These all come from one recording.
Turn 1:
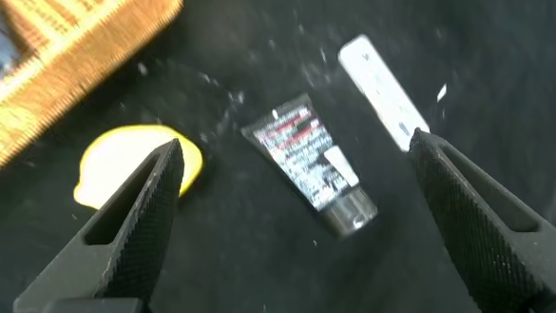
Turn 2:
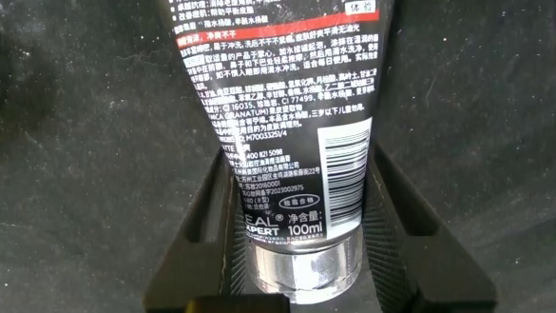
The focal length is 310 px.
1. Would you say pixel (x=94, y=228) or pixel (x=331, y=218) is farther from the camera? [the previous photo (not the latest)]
Pixel (x=331, y=218).
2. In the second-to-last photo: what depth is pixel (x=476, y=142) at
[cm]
About 35.9 centimeters.
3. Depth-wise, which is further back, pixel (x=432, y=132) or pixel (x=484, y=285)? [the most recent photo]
Pixel (x=432, y=132).
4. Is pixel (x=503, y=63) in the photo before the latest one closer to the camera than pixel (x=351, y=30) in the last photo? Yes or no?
No.
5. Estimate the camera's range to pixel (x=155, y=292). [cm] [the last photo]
About 6.8 centimeters.
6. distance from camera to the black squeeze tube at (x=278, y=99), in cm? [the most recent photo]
About 8.2 centimeters.
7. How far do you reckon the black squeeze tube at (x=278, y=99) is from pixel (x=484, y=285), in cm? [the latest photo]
About 6.4 centimeters.
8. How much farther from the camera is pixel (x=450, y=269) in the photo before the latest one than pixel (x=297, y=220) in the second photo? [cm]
22.6 centimeters.
